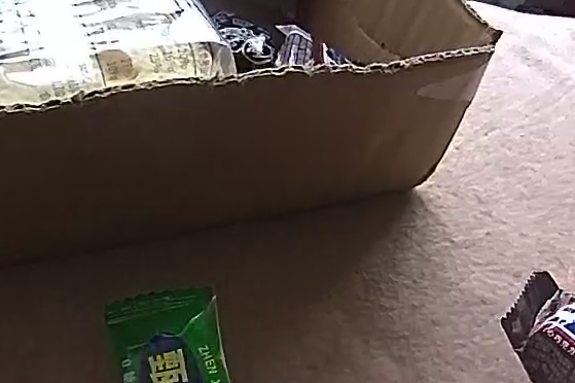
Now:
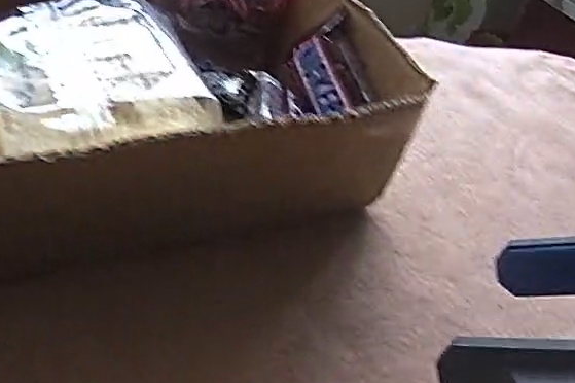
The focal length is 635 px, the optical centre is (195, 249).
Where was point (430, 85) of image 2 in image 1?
[492, 36]
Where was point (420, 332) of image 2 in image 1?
[480, 342]
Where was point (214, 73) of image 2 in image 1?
[236, 29]
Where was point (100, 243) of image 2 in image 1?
[79, 227]
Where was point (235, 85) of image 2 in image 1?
[259, 42]
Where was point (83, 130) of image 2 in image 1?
[59, 83]
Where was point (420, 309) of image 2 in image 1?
[480, 312]
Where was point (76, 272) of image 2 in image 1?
[53, 262]
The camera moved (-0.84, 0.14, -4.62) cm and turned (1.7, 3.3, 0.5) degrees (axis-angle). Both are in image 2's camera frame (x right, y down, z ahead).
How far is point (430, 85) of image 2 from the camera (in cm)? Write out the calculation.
Same point in image 1: (492, 36)
Lens distortion: too large to triangulate
Depth: about 23.0 cm
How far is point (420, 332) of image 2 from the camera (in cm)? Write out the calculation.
Same point in image 1: (480, 342)
Lens distortion: too large to triangulate
Depth: about 22.8 cm
